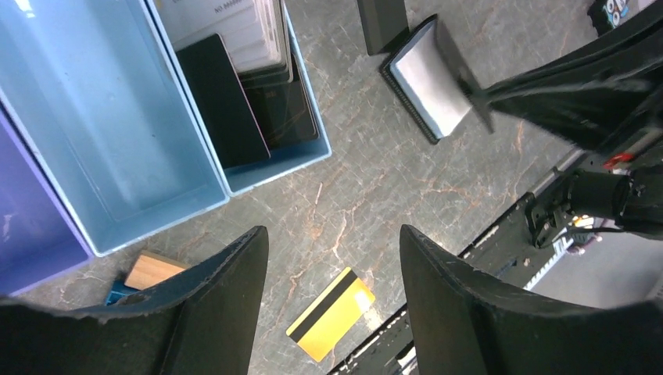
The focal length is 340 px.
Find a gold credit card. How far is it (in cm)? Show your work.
Location: (339, 306)
Opposite edges: (302, 347), (362, 282)
Apparent span = sqrt((362 - 302)^2 + (347 - 282)^2) = 88 px
True span: about 8.5 cm
Depth = focal length * true span / apparent span = 340 * 8.5 / 88 = 32.8 cm
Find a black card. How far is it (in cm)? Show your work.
Location: (240, 146)
Opposite edges: (196, 42), (247, 163)
Apparent span = sqrt((247 - 196)^2 + (163 - 42)^2) = 131 px
True span: about 8.4 cm
Depth = focal length * true span / apparent span = 340 * 8.4 / 131 = 21.8 cm
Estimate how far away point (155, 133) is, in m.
0.242
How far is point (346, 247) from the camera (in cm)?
33.0
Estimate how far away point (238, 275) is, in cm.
10.1
